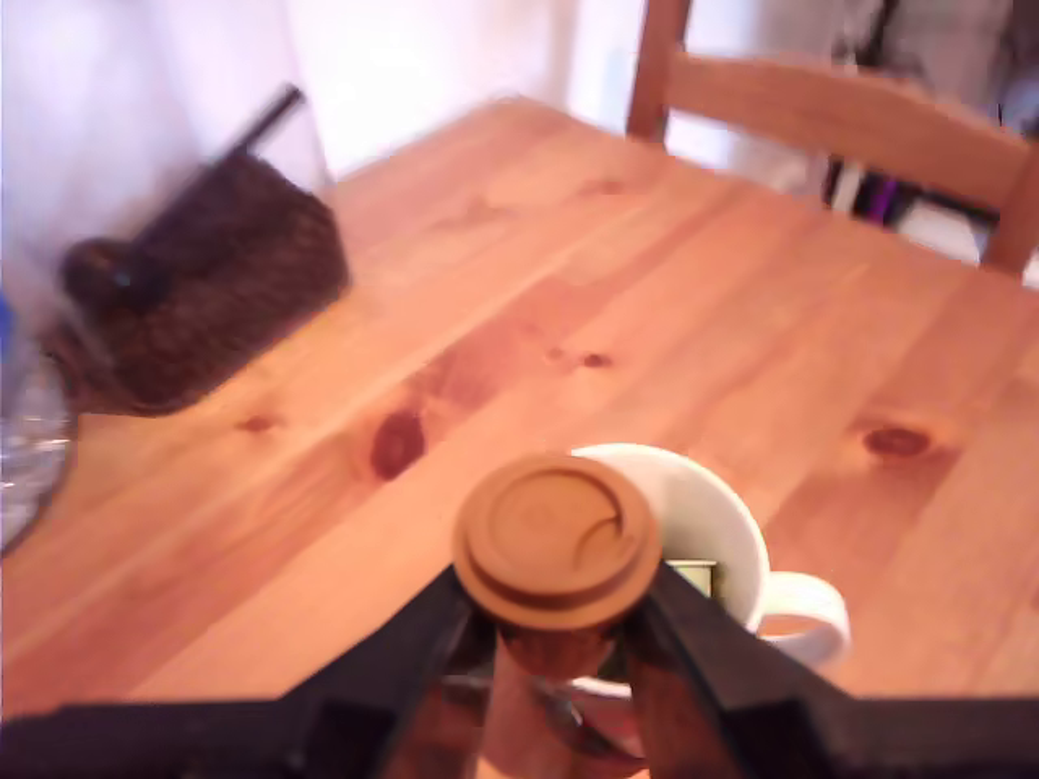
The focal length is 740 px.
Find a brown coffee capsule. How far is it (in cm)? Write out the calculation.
Position in the image: (556, 539)
Edges: (452, 542), (661, 542)
Size in pixels = 661 − 452 = 209 px
Actual size ≈ 3.1 cm
Distance = focal length × actual size ÷ size in pixels = 740 × 3.1 ÷ 209 = 11.0 cm
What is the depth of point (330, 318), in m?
0.419
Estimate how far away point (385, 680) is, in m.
0.084
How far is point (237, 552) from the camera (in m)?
0.316
